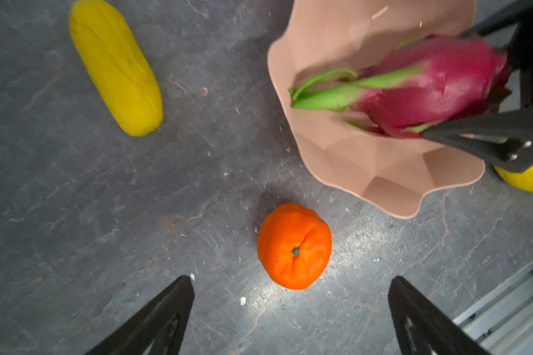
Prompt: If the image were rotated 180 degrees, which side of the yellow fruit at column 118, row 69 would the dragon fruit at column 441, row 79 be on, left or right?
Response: Left.

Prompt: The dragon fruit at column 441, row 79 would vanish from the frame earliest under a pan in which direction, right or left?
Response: Left.

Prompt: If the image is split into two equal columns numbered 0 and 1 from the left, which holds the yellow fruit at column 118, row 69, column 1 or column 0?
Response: Column 0.

